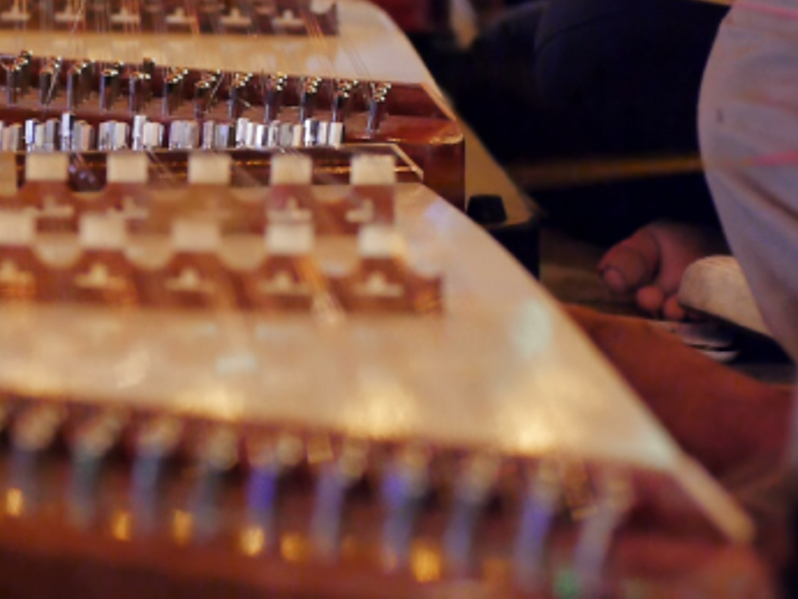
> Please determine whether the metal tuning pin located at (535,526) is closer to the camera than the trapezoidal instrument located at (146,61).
yes
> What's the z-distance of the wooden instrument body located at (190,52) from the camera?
47.6 in
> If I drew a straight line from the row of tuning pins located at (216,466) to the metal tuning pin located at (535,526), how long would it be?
4.5 in
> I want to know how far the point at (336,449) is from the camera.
29.2 in
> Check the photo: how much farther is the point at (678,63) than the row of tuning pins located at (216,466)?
24.6 in
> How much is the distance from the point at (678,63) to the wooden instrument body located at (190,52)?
13.3 in
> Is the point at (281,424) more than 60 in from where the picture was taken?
no
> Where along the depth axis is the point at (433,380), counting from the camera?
30.8 in
